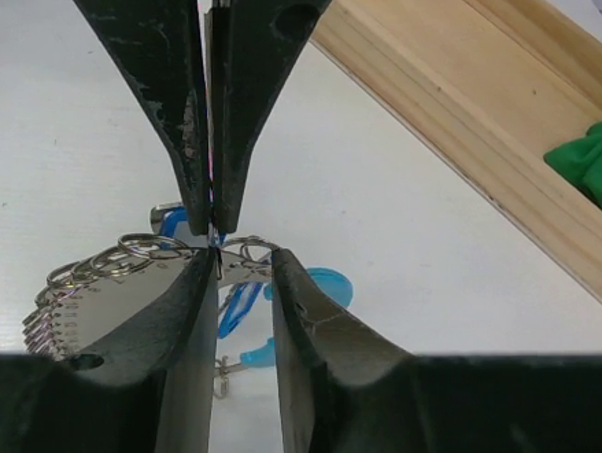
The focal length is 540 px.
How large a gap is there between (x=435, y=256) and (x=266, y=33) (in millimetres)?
344

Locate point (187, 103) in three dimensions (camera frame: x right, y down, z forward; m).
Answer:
(-0.023, -0.024, 0.104)

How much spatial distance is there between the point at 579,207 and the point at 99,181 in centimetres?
34.8

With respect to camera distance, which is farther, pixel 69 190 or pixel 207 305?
pixel 69 190

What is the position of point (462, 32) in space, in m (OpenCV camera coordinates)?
(0.171, -0.206, 0.573)

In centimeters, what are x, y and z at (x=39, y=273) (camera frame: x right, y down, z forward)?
(-15.5, 2.8, 30.5)

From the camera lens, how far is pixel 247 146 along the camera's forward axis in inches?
4.68

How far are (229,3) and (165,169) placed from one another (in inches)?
11.75

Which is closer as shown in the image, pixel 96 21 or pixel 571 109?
pixel 96 21

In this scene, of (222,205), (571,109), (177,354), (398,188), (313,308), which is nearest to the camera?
(177,354)

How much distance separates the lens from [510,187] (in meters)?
0.441

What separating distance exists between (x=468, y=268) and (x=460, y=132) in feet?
0.363

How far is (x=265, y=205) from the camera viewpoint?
1.259ft

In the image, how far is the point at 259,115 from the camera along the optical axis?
0.111m

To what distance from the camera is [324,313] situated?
0.326ft

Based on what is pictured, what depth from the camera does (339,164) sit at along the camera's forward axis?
42.7cm

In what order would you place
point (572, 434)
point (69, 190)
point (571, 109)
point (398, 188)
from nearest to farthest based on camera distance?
point (572, 434), point (69, 190), point (398, 188), point (571, 109)

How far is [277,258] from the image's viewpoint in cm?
13.5

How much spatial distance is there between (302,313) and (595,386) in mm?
66

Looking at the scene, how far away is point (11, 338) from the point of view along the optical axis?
284 millimetres

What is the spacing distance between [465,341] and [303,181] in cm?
15.9

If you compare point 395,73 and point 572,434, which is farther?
point 395,73

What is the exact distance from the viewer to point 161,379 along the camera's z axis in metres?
0.063
